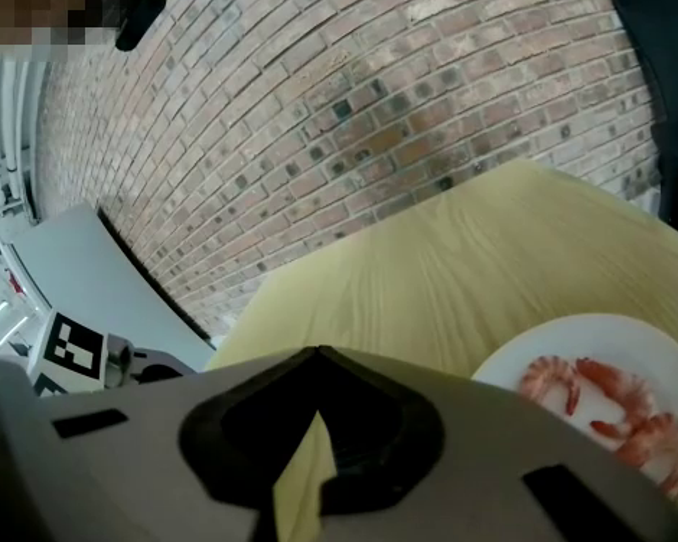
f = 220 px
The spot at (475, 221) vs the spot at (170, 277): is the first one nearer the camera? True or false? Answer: true
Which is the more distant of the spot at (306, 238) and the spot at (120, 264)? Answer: the spot at (120, 264)
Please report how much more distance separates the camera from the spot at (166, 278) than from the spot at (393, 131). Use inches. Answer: 22.5 in
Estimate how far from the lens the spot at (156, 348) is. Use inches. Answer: 38.0 in
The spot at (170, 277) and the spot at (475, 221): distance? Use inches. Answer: 53.3 in
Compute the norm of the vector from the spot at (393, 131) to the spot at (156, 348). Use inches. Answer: 58.4 in
